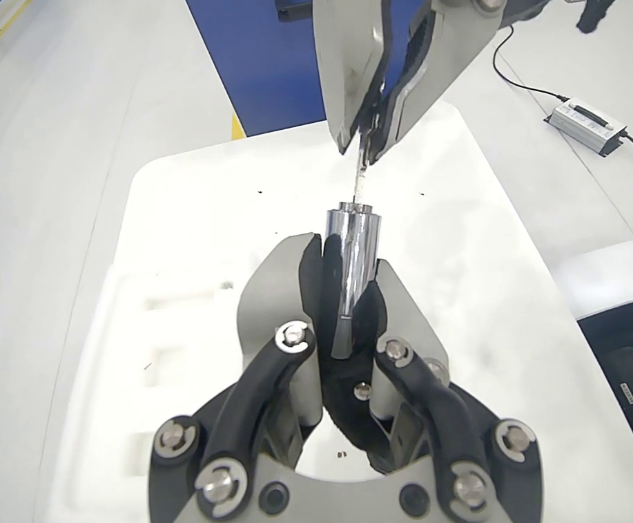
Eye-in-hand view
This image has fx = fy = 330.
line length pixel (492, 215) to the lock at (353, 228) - 41.2 cm
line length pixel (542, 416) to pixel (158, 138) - 189.7 cm
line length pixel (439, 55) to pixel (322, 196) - 42.5 cm
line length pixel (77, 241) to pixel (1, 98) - 185.2 cm
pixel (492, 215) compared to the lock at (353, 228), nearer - The lock at (353, 228)
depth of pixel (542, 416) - 30.9 cm
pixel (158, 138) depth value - 170.9 cm
